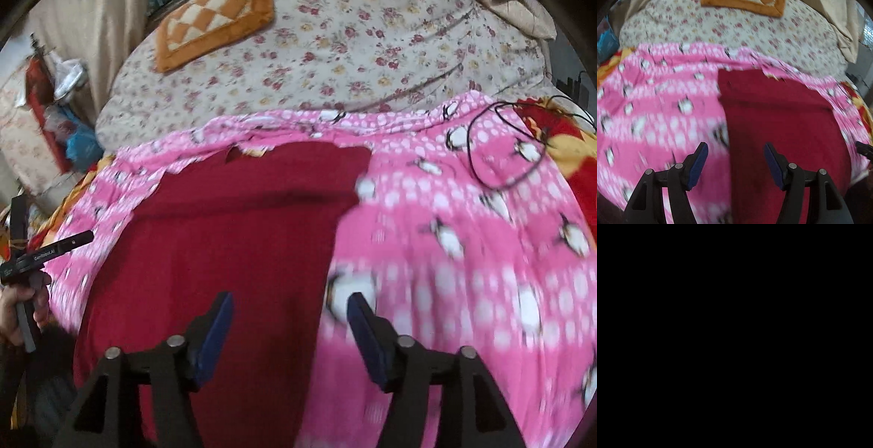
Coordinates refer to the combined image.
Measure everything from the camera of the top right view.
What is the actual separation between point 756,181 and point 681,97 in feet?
0.745

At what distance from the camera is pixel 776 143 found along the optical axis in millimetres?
178

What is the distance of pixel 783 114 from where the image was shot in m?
0.234

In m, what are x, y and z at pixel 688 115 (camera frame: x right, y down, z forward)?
(-0.090, 0.006, 0.199)

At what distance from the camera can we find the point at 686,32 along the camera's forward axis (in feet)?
1.204

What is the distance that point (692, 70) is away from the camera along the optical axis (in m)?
0.351

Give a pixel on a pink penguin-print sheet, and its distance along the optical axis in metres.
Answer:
(655, 112), 0.191 metres

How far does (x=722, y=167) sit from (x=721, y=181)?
0.021 meters

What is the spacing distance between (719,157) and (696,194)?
6.9 centimetres

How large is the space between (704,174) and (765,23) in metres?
0.609

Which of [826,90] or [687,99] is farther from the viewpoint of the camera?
[826,90]

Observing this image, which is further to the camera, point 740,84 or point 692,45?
point 692,45

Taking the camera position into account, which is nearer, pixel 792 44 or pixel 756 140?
pixel 756 140

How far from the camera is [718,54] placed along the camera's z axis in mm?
381

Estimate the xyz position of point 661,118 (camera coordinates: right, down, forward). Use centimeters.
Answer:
(-14.5, 1.2, 18.2)

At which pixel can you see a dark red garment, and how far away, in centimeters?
(781,124), 21.1 centimeters

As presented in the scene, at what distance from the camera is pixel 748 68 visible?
1.228 feet

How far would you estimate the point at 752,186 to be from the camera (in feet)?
0.420

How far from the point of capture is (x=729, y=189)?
126 mm
